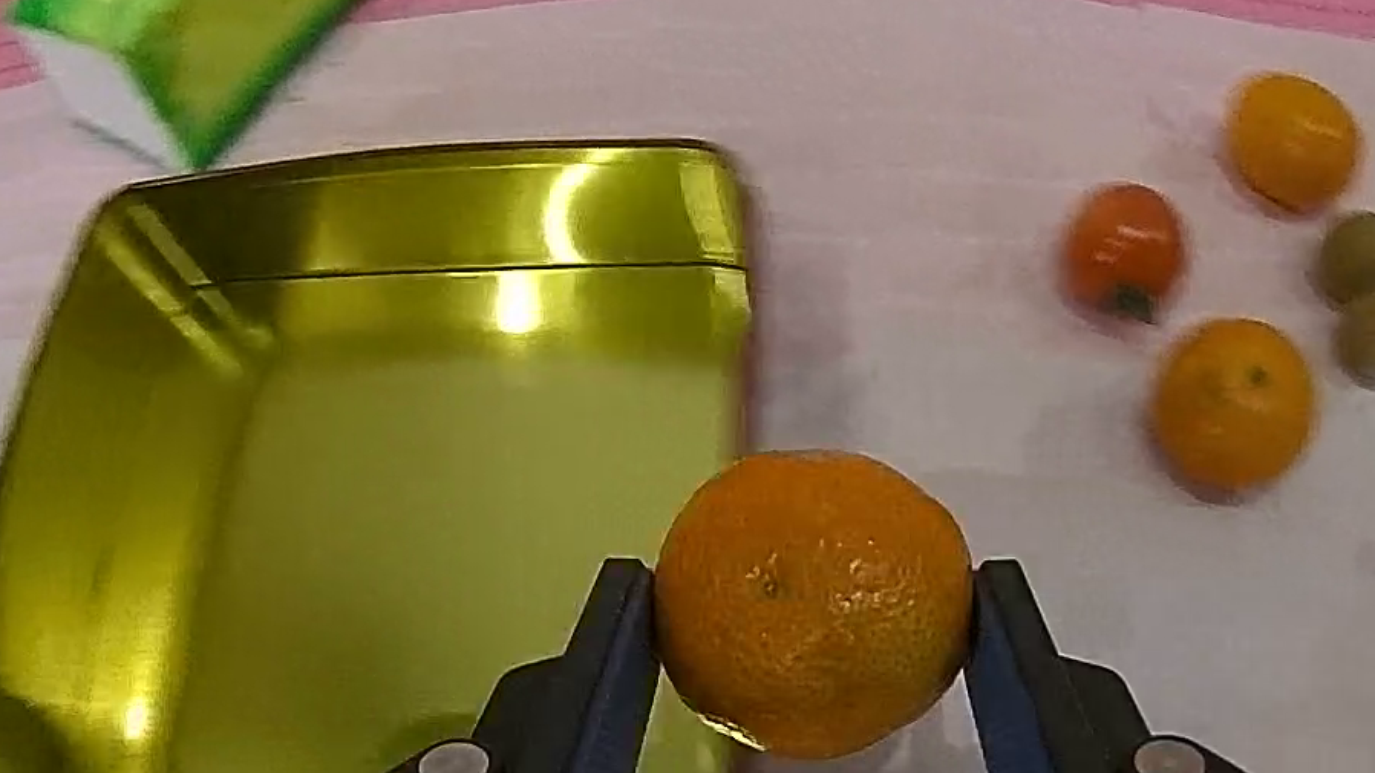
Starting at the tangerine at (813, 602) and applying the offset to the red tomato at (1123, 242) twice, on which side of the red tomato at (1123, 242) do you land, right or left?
Right
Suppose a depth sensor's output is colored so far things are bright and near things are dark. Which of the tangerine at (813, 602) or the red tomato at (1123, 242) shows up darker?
The tangerine
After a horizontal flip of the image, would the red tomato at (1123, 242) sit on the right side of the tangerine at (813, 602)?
No
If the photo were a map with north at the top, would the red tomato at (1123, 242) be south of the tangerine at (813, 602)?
No
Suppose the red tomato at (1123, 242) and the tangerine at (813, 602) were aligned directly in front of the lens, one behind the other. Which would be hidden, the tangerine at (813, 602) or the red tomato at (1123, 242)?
The red tomato
